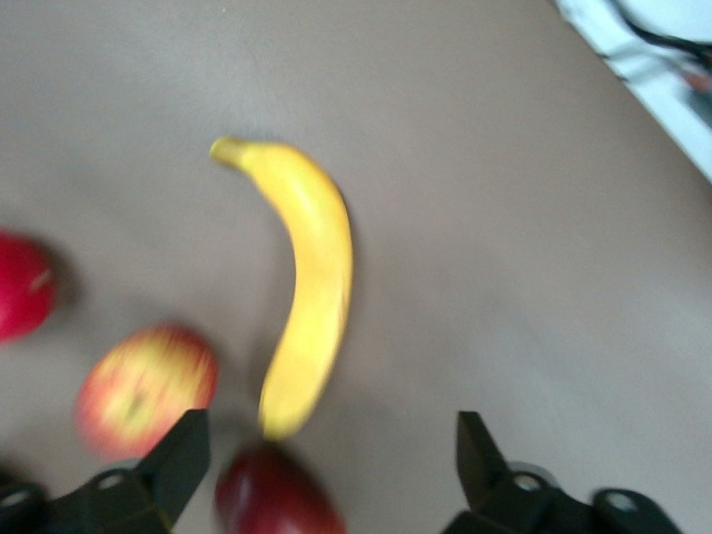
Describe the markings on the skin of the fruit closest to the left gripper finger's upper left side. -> Its red skin is blended with yellow streaks and patches.
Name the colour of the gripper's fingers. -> Black
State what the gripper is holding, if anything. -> The gripper isn't holding anything; its jaws are open.
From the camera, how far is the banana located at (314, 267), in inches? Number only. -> 10.0
